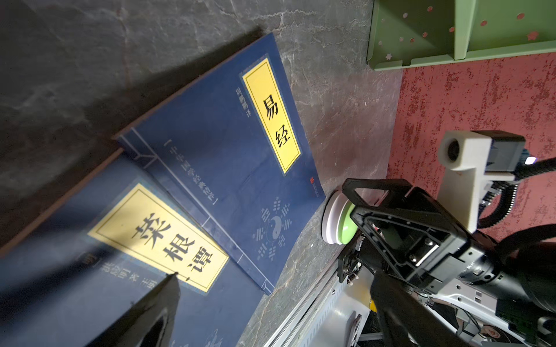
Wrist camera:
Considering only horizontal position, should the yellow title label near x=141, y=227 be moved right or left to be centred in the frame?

right

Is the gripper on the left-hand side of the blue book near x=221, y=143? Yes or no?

no

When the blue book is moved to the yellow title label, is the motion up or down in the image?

down

